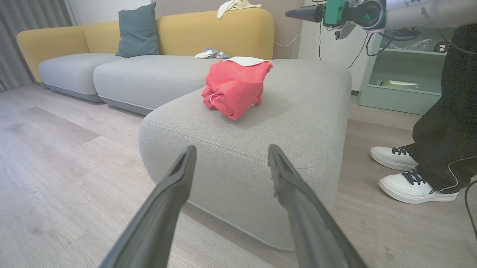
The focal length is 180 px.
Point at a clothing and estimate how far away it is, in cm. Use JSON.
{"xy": [232, 91], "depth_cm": 40.5}
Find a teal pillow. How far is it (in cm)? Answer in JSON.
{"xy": [139, 34], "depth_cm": 158.3}
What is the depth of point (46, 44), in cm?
193.4
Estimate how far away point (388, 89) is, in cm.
130.0
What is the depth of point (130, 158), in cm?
91.0
